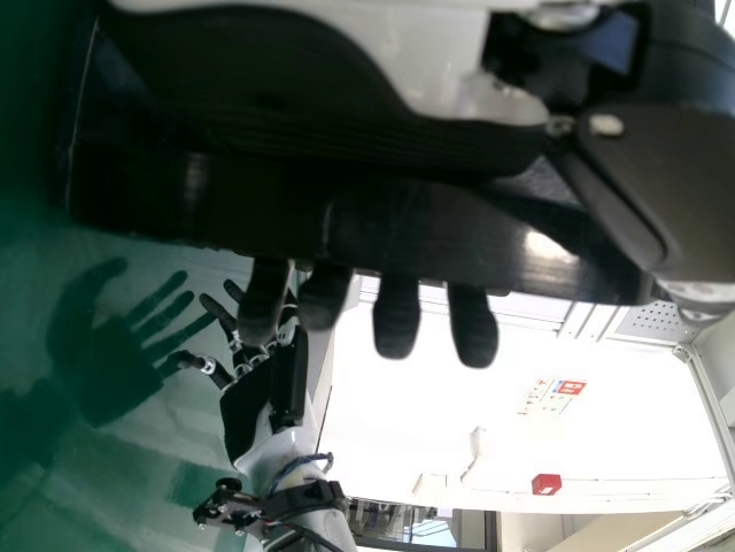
Input: For this image, determine the depth of the spot at x=173, y=300.
Output: It's roughly 28.0cm from the lens.
Input: Can you tell how far the spot at x=610, y=359 is from the camera?
Output: About 84.8cm from the camera.
Input: The spot at x=155, y=340 — depth?
Output: The spot at x=155, y=340 sits about 25.9cm away.
Input: Which one is farther, camera-wise: the spot at x=666, y=344 or the spot at x=539, y=452?
Output: That's the spot at x=539, y=452.
Input: The spot at x=486, y=434 closer than 50cm to the lens? True or false?
Output: false
